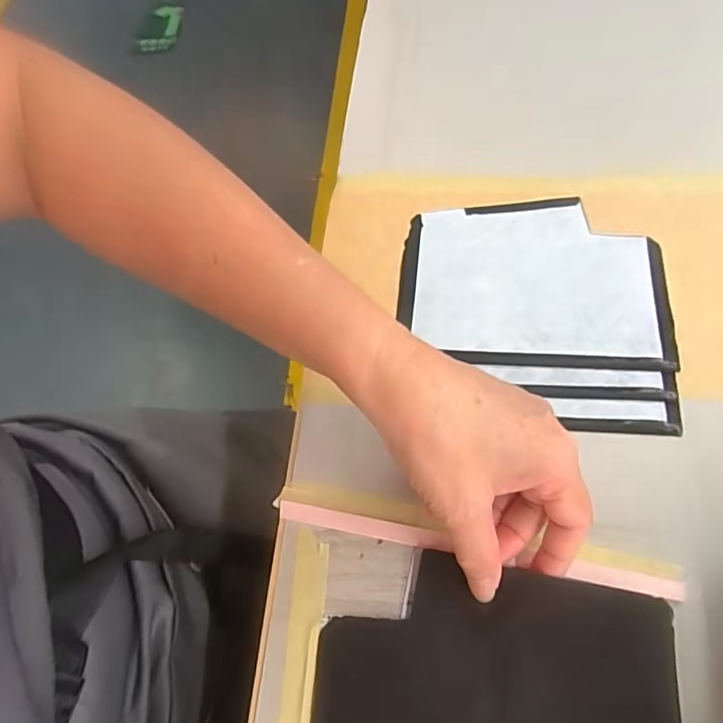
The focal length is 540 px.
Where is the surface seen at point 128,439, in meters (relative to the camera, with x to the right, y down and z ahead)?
(-0.182, 0.063, 0.426)

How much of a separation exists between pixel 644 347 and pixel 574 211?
0.117 metres

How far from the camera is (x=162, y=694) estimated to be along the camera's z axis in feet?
0.997

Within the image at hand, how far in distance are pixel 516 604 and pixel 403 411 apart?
0.412 feet

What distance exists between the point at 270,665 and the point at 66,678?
9.6 centimetres

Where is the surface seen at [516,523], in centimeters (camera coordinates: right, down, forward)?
(8.0, 8.4, 26.7)

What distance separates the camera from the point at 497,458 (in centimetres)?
22.1

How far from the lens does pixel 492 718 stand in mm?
238

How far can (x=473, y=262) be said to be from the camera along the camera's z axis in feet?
1.228

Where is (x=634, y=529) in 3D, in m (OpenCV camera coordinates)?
(0.148, 0.091, 0.277)

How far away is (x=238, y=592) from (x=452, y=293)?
259 millimetres

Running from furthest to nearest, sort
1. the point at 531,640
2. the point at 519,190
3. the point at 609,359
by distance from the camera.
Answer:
the point at 519,190, the point at 609,359, the point at 531,640

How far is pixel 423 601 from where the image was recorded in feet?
0.883

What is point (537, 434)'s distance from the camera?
22.5cm

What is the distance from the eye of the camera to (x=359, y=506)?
0.300 meters

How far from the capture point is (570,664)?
0.241 meters

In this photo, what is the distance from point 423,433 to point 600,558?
138 millimetres

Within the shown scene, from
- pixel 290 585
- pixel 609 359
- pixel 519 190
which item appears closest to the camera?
pixel 290 585

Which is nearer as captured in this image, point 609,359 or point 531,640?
point 531,640

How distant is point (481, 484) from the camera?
0.225 meters

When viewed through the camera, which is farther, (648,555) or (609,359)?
(609,359)

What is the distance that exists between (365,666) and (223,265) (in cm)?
20.6

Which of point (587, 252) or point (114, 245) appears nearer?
point (114, 245)
